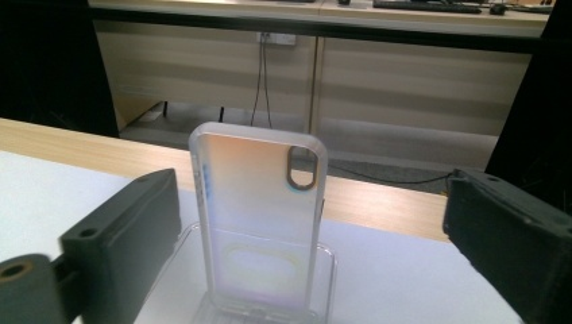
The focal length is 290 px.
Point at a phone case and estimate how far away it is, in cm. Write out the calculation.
Position in the image: (259, 205)
Endpoints: (200, 215), (318, 228)
Size in the image = sqrt((318 - 200)^2 + (228 - 215)^2) = 119 px
Real size ≈ 7.4 cm
Depth = focal length * real size / size in the image = 290 * 7.4 / 119 = 18.0 cm
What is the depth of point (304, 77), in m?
1.362
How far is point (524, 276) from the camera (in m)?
0.067
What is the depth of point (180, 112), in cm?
207.0
